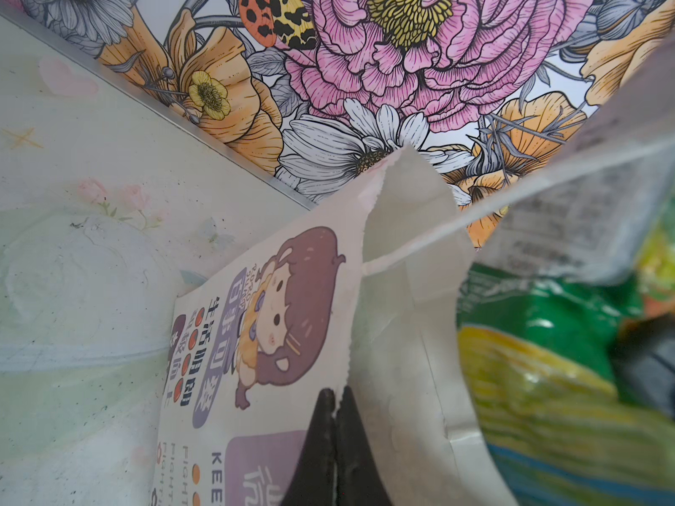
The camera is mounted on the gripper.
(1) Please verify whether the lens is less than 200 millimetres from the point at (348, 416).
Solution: yes
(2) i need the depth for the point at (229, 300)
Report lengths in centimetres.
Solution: That's 20.9 centimetres.
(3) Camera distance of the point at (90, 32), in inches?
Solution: Roughly 13.6 inches.
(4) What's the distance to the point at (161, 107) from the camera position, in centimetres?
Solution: Close to 40.1 centimetres.
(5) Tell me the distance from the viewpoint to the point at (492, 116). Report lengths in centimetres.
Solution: It's 39.5 centimetres away.
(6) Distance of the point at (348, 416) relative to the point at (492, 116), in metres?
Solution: About 0.441 metres.
